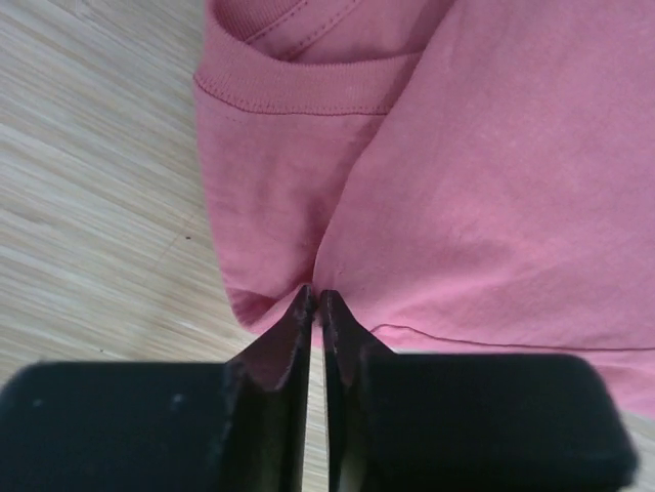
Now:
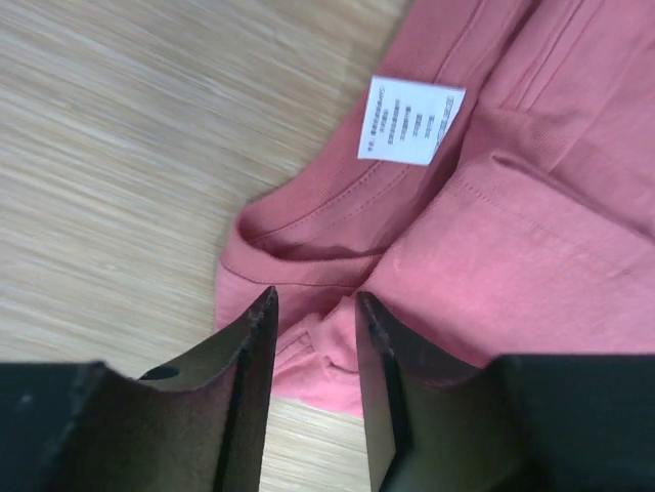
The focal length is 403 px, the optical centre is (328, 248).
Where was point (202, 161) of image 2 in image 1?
out of view
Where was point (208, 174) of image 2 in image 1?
out of view
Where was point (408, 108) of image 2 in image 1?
out of view
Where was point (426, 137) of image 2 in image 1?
out of view
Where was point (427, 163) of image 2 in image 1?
out of view
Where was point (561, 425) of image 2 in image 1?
on the gripper
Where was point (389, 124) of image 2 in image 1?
out of view
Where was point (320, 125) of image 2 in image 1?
out of view
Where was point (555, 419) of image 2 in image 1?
on the gripper
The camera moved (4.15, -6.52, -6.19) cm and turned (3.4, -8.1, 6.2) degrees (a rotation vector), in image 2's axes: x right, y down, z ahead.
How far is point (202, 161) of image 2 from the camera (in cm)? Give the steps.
In image 1: out of view, so can't triangulate
Estimated depth ≈ 15.6 cm
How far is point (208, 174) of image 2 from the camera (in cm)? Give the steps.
In image 1: out of view, so can't triangulate
Estimated depth ≈ 15.9 cm
